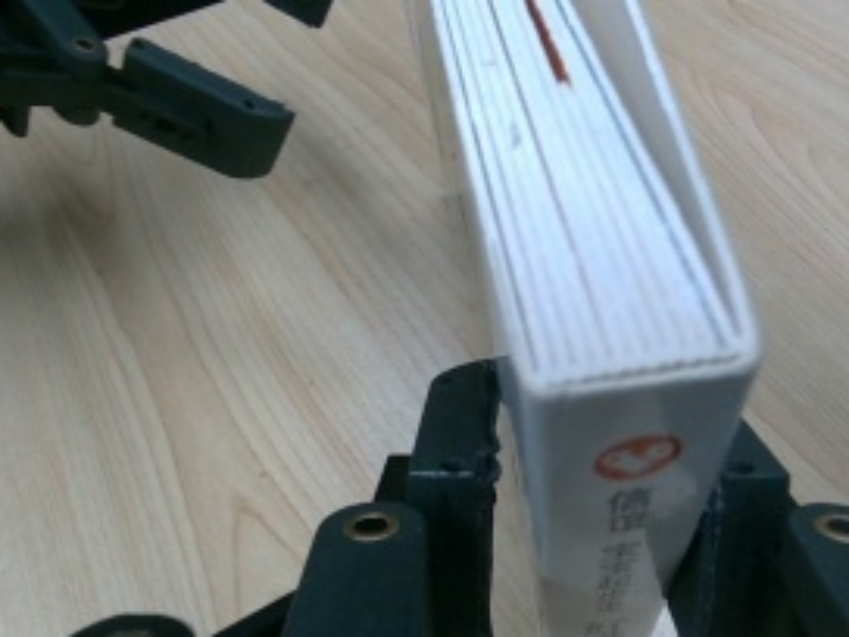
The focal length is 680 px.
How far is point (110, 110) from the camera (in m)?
0.158
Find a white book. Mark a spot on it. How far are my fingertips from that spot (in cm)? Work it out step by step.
Where the fingertips would meet: pixel (560, 414), depth ≈ 11.2 cm
White book: pixel (625, 326), depth ≈ 5.3 cm
Ahead = object depth − fingertip depth = 5.3 − 11.2 = -5.9 cm
Right of the fingertips ≈ 0.1 cm
Down from the fingertips ≈ -1.0 cm
Straight-line distance = √(ahead² + right² + down²) = √((-5.9)² + 0.1² + (-1.0)²) = 6.0 cm
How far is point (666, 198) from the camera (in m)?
0.061
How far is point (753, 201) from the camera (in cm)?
23.8
